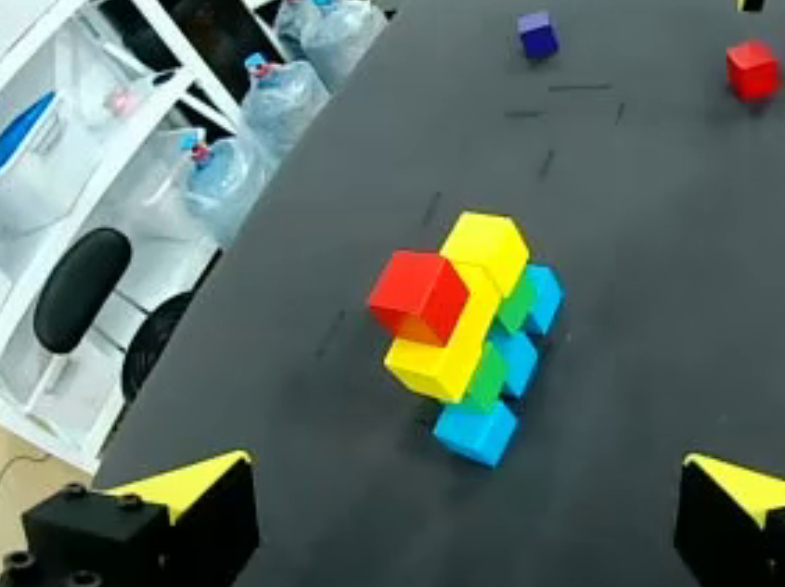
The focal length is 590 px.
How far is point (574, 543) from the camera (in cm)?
26.6
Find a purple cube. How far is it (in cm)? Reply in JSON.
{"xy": [538, 40], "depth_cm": 52.0}
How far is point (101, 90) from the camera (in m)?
1.652
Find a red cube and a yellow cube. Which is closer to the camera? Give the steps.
Red cube: at (421, 293), depth ≈ 25.0 cm
Yellow cube: at (482, 237), depth ≈ 29.5 cm
Depths: 25.0 < 29.5
Closer to the camera: red cube
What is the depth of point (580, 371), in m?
0.325
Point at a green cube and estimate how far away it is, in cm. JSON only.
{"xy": [488, 376], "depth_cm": 29.3}
